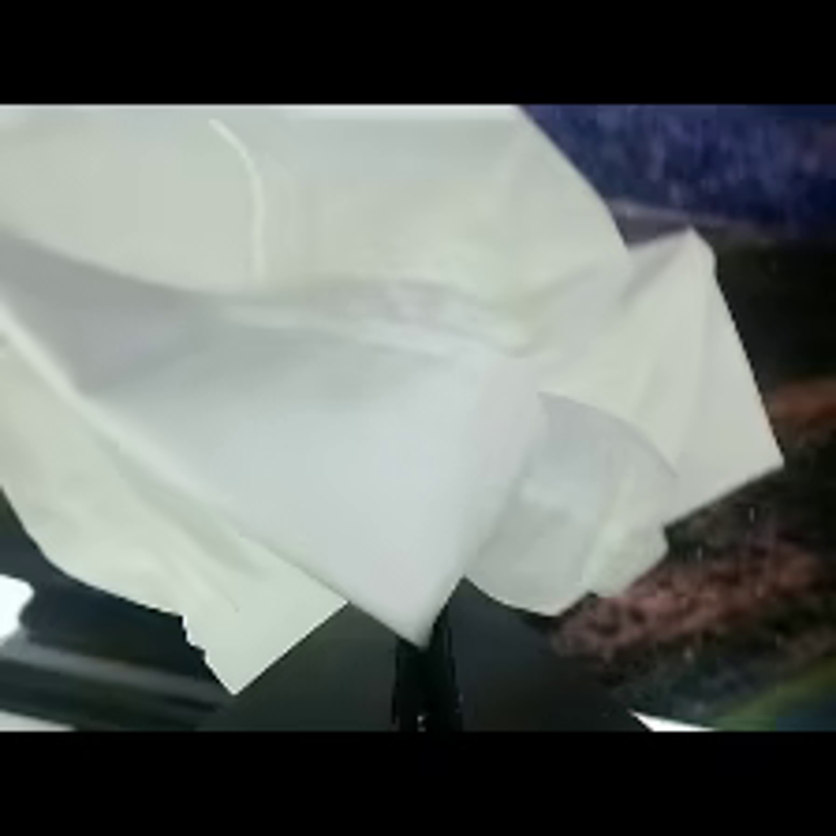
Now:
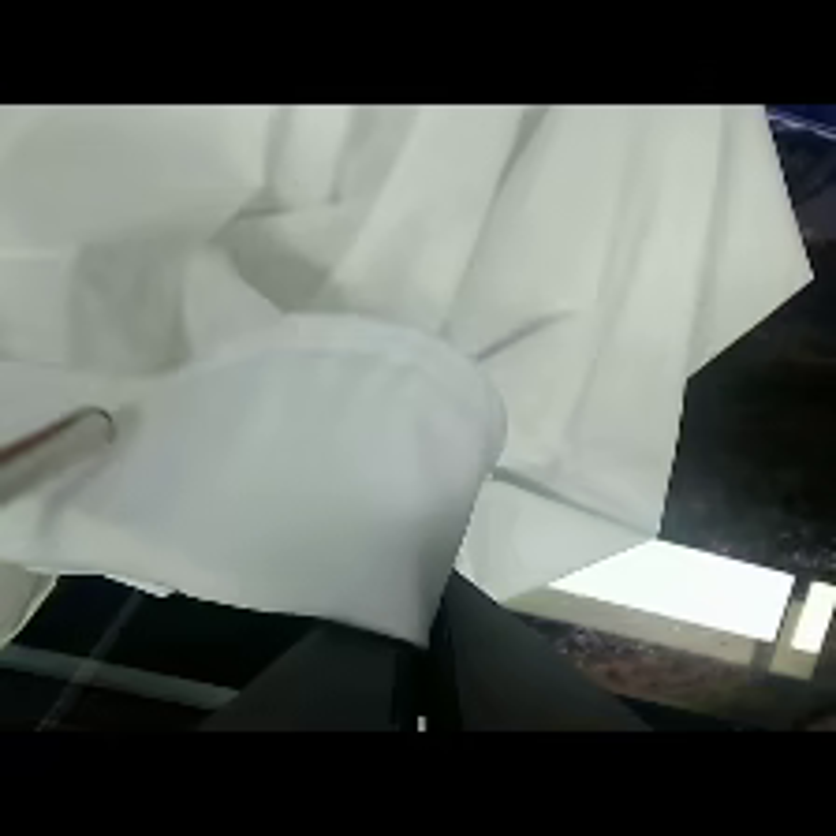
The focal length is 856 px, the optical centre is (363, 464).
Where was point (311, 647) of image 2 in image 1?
on the gripper
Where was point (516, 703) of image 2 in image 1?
on the gripper
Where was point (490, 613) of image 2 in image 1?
on the gripper
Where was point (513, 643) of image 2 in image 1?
on the gripper
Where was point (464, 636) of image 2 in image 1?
on the gripper
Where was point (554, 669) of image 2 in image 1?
on the gripper
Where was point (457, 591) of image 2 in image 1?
on the gripper
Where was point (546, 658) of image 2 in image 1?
on the gripper
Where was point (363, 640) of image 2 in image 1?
on the gripper
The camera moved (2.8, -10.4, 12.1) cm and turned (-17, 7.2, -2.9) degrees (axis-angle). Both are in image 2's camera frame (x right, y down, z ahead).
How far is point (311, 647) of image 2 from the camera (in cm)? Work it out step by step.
In image 1: it moves with the camera, so can't triangulate
Estimated depth ~ 12.8 cm
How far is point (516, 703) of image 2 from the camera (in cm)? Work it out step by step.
In image 1: it moves with the camera, so can't triangulate
Estimated depth ~ 11.1 cm
